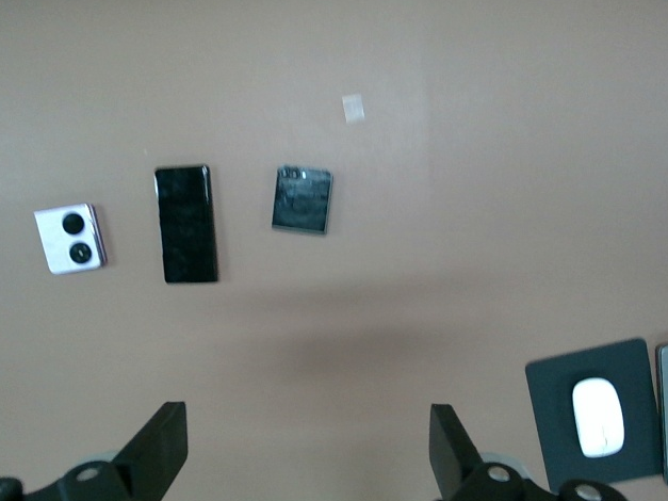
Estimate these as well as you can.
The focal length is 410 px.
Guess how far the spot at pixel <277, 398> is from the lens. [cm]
Roughly 58.2 cm from the viewpoint.
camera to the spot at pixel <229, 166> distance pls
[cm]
54.4 cm or so.
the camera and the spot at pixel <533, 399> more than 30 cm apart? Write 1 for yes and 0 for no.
1
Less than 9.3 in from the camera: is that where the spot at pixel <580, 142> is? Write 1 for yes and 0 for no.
0
